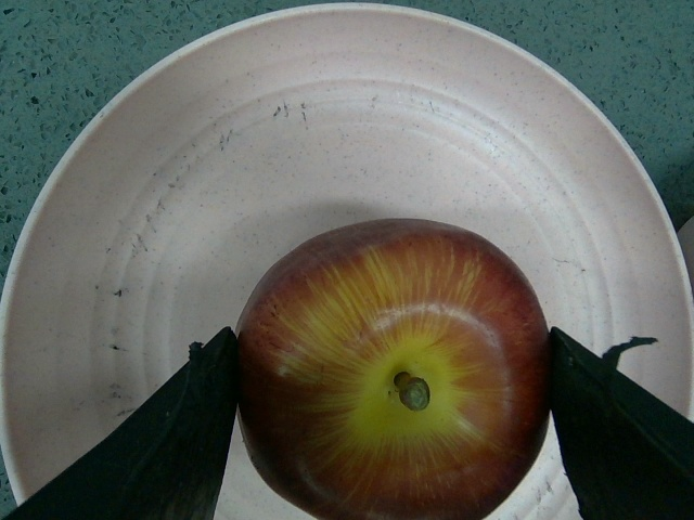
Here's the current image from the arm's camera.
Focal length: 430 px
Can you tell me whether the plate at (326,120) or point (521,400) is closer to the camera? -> point (521,400)
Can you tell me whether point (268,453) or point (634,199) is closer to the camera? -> point (268,453)
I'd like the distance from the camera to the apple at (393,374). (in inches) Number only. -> 3.4
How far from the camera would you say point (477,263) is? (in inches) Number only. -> 3.6
